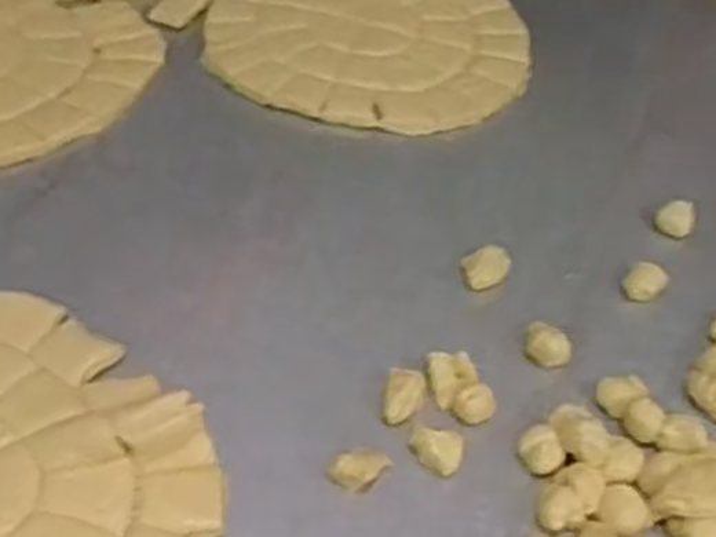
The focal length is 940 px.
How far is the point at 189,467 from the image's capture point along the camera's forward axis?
56.5 centimetres

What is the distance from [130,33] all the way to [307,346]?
42.2 centimetres

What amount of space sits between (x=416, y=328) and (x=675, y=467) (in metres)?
0.196

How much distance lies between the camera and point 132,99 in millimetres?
834

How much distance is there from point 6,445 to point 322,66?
47.0cm

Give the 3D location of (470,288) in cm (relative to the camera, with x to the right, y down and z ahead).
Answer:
(8.4, 1.5, 70.2)

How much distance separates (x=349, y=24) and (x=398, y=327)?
395 mm

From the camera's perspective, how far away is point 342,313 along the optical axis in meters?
0.678

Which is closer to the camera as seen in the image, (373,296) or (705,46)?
(373,296)

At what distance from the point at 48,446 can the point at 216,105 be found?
36.6 centimetres

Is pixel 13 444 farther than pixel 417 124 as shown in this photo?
No

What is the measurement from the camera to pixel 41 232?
0.714 m

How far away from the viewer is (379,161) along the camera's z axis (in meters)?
0.789

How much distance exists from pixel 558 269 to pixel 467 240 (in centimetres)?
7.3

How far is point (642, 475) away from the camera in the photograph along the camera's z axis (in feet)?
1.929

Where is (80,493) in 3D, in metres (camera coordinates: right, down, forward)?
(-0.161, 0.131, 0.547)

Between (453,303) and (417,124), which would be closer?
(453,303)

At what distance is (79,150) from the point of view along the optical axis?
2.581 feet

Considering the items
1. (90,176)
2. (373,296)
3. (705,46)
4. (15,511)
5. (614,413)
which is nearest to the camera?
(15,511)

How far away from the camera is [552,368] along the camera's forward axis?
0.648 meters

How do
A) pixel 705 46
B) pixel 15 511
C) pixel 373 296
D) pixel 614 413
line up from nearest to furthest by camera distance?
pixel 15 511 < pixel 614 413 < pixel 373 296 < pixel 705 46

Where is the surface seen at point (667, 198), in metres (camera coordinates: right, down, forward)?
(0.258, -0.058, 0.787)

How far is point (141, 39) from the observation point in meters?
0.901
